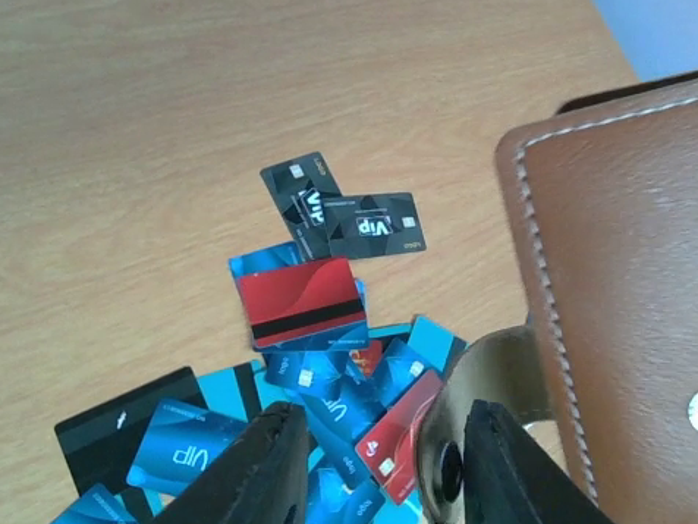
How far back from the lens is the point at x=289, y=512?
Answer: It's 0.095 meters away.
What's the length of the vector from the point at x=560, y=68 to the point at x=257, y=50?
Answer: approx 0.335 meters
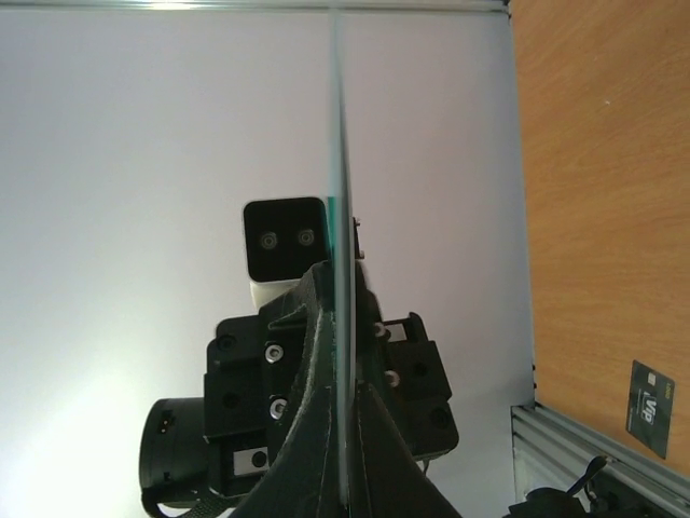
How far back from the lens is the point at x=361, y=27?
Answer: It's 0.757 meters away.
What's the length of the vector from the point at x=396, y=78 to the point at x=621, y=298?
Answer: approx 0.512 meters
